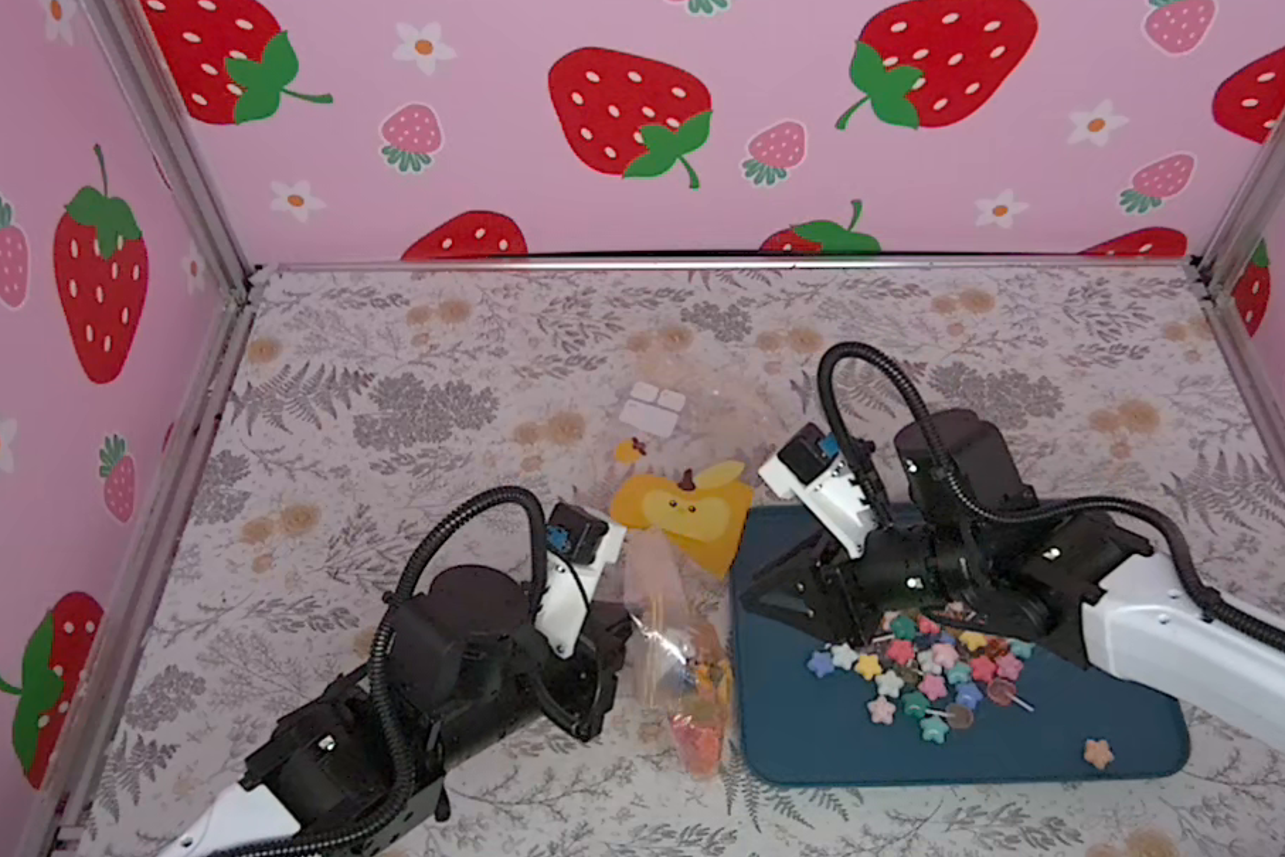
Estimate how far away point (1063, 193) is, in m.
1.215
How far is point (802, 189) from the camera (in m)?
1.207
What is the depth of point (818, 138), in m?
1.162
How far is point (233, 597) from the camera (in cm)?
97.4
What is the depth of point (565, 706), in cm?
68.0
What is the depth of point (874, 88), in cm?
110.7
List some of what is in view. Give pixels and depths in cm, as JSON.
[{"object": "white block pieces", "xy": [648, 407], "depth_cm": 106.9}]
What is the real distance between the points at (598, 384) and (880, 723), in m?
0.465
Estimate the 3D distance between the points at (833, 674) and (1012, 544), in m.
0.310
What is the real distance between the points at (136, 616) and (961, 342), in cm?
90.6
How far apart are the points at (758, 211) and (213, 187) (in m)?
0.625
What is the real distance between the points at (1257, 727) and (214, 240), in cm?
112.4
